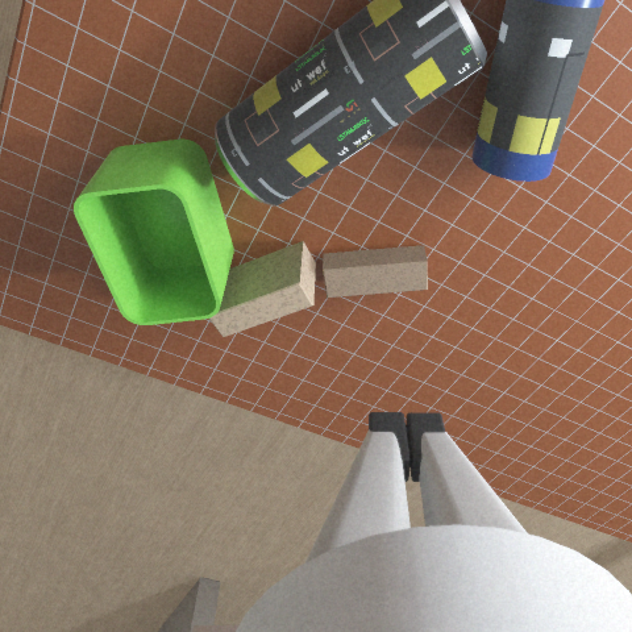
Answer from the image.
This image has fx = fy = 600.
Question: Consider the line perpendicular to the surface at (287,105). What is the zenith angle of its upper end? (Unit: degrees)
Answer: 40 deg.

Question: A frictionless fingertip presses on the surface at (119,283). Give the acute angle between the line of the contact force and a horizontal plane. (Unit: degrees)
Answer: 1 deg.

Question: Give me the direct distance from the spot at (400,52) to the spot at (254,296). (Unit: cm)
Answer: 16.1 centimeters.

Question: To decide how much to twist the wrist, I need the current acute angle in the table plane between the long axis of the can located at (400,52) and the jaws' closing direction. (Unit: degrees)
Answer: 36 deg.

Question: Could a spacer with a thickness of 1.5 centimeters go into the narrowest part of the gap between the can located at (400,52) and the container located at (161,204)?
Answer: Yes.

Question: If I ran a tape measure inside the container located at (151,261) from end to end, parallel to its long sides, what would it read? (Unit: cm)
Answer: 8.1 centimeters.

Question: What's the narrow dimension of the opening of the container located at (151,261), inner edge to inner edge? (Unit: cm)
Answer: 5.3 centimeters.

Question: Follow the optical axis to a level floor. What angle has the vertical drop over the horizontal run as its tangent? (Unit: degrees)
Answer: 51 deg.

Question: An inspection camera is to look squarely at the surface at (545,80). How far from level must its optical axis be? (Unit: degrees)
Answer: 86 deg.

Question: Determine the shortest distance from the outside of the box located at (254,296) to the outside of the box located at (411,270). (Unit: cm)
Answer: 0.6 centimeters.

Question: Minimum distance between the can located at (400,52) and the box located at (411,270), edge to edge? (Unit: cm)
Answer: 5.7 centimeters.

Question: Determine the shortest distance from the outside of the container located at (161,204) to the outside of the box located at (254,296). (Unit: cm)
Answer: 0.5 centimeters.

